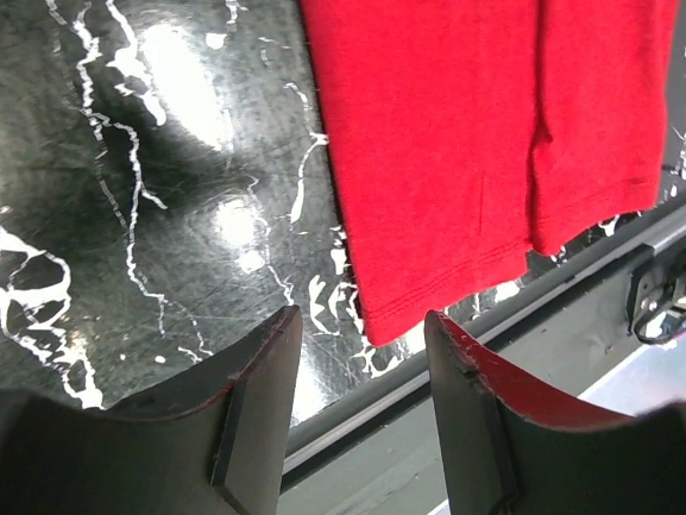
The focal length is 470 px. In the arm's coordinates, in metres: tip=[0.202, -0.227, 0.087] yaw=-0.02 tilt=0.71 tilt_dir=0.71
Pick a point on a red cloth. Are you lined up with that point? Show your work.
Red cloth: pixel (427, 55)
Going straight down, the gripper lands at: (272, 241)
Offset right in the image ~ 0.076 m
Offset up in the image ~ 0.079 m
Image right, in the arm's axes = (cos(yaw), sin(yaw)) = (cos(-0.02), sin(-0.02)) = (1.000, -0.020)
Image up, in the arm's axes = (-sin(yaw), cos(yaw)) = (0.020, 1.000)
Move = offset right * image right + offset up * image up = 0.076 * (1.000, -0.020) + 0.079 * (0.020, 1.000) = (0.078, 0.077) m
Target = tip + move = (0.202, -0.227) + (0.078, 0.077) = (0.280, -0.150) m
Length of the move = sqrt(0.078**2 + 0.077**2) = 0.110 m
Lined up (within 0.02 m)? 0.110 >= 0.02, so no
